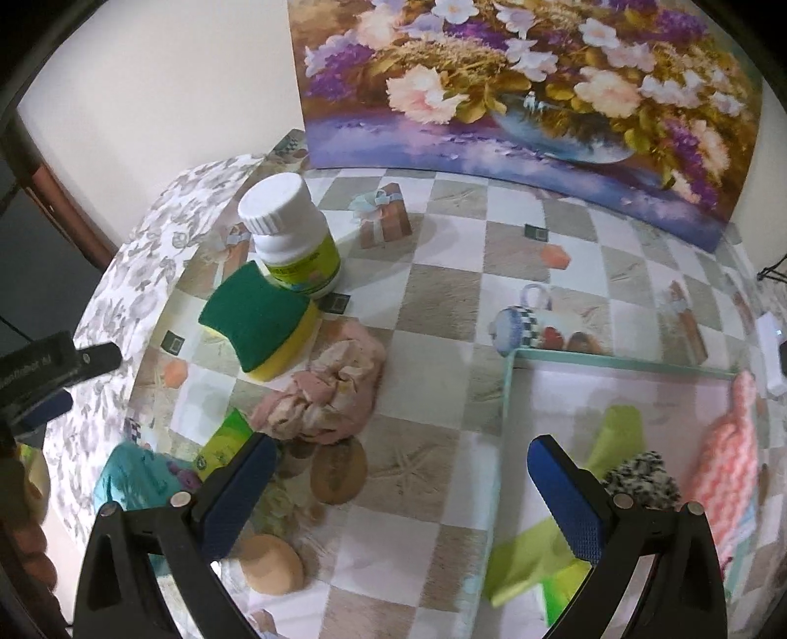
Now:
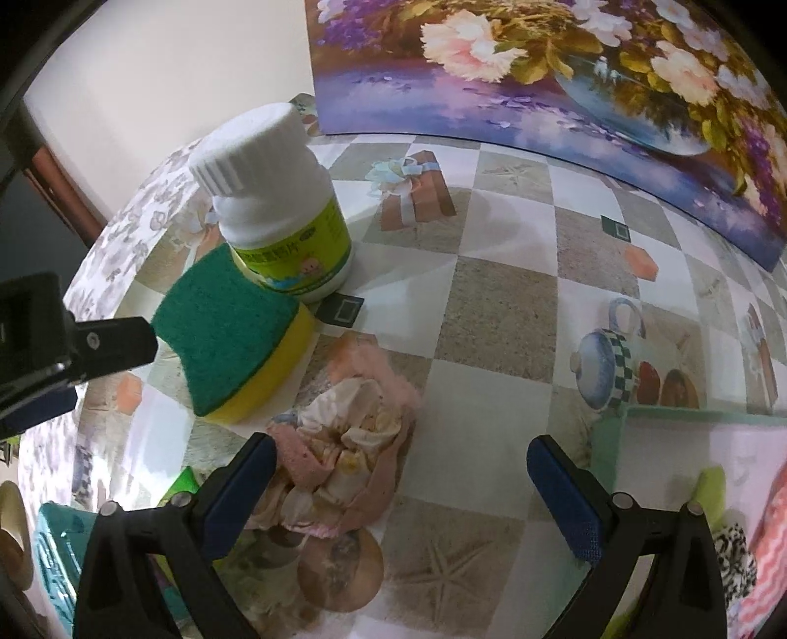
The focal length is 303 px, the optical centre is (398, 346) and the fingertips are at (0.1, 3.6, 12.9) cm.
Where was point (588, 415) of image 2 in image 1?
[500, 362]
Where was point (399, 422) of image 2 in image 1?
[372, 362]
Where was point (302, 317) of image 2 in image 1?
[311, 308]
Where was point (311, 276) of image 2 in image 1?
[315, 282]
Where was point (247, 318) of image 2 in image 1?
[274, 310]
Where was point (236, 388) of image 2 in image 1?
[270, 352]
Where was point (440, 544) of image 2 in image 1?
[403, 446]
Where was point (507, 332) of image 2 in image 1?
[443, 311]
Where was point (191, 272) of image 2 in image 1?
[228, 282]
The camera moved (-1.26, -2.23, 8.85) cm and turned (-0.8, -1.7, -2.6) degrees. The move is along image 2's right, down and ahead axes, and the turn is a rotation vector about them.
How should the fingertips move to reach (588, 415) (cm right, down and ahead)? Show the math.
In image 1: (500, 362)
Lens distortion: too large to triangulate
Depth ≈ 12.9 cm
Right of the camera ≈ 9.6 cm
Down from the camera ≈ 3.5 cm
Offset = (right, down, depth) − fingertips = (9.6, 3.5, 12.9) − (0.1, 3.6, 12.9) = (9.5, -0.1, 0.0) cm
Between the fingers? no
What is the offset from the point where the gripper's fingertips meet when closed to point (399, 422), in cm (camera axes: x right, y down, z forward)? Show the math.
In image 1: (372, 362)
Lens distortion: small
With the camera's turn undone = (372, 362) rotated by (0.8, 1.7, 2.6) degrees = (380, 357)
Disparity in y = 357 − 422 = -65 px
Pixels from centre = 357 − 346 = 11 px
Depth = (focal length × move down − pixels from centre × move ahead) ÷ disparity = (303 × (-2.23) − 11 × 8.85) ÷ (-65) = (-675.69 − 97.35) ÷ (-65) = -773.04 ÷ (-65) = 11.9 cm
Right of the camera = (x − centre x) × depth ÷ focal length = (399 − 398) × 11.9 ÷ 303 = 0.0 cm
Down from the camera = (y − centre y) × depth ÷ focal length = (422 − 346) × 11.9 ÷ 303 = 3.0 cm
Offset = (right, down, depth) − fingertips = (0.0, 3.0, 11.9) − (0.1, 3.6, 12.9) = (-0.1, -0.6, -1.0) cm
Between the fingers? yes
